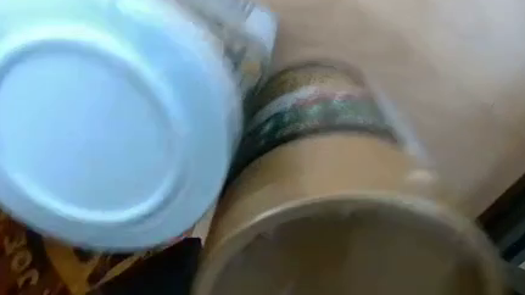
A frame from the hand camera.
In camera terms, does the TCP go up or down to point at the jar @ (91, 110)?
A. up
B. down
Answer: A
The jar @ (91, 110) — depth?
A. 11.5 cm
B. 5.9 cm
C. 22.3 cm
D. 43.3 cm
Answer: B
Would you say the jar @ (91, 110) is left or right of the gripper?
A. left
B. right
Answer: A
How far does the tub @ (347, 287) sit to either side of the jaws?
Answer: 0.2 cm to the right
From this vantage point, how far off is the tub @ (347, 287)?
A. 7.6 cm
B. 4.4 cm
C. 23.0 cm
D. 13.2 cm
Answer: A
